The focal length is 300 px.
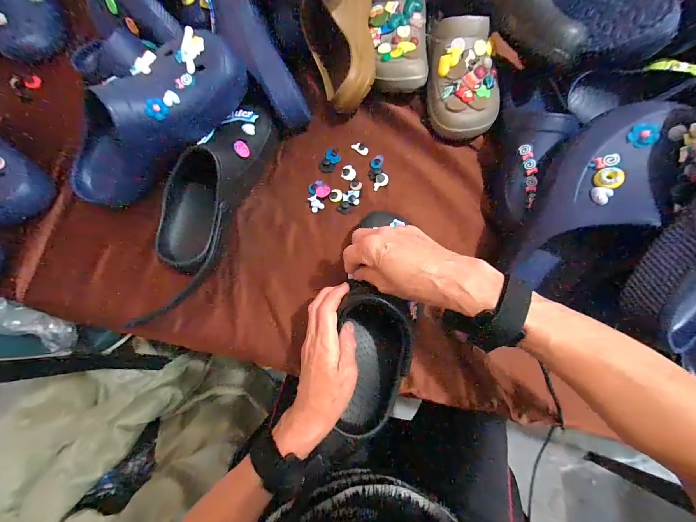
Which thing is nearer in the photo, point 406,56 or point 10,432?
point 406,56

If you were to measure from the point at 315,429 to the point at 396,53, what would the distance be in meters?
0.536

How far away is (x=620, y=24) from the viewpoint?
1.373ft

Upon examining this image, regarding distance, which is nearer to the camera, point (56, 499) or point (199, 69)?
point (199, 69)

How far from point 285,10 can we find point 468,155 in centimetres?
37.5

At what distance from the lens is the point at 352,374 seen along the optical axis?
31.4 centimetres

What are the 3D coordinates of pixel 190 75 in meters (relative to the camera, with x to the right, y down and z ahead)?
(-0.204, -0.240, 0.387)

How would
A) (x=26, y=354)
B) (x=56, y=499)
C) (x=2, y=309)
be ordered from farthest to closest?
1. (x=56, y=499)
2. (x=26, y=354)
3. (x=2, y=309)

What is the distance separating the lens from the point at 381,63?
468 mm

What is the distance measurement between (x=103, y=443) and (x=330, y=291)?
779mm

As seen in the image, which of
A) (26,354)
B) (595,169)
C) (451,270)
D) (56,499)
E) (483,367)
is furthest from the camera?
(56,499)

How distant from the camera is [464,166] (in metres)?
0.484

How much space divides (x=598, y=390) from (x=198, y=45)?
56.1 centimetres

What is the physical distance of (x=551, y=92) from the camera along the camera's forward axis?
0.484m

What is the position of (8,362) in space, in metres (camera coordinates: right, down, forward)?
(-0.522, 0.155, 0.460)

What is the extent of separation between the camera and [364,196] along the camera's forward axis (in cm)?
47.0

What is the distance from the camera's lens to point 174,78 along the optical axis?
1.292ft

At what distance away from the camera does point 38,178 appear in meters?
0.474

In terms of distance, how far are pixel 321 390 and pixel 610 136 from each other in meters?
0.412

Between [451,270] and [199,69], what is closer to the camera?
[451,270]

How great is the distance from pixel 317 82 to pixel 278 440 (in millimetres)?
529

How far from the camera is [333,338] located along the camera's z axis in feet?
1.039

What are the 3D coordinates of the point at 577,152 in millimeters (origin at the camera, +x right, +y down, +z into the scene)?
(272, -128, 354)
